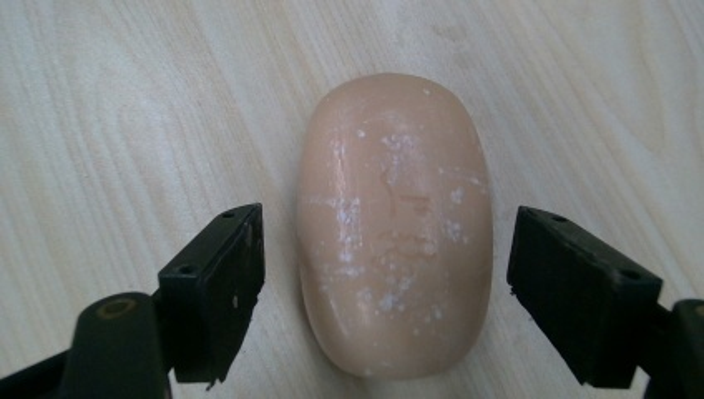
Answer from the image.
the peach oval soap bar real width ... 2.2in
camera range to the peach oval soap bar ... 3.9in
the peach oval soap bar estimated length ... 3.5in
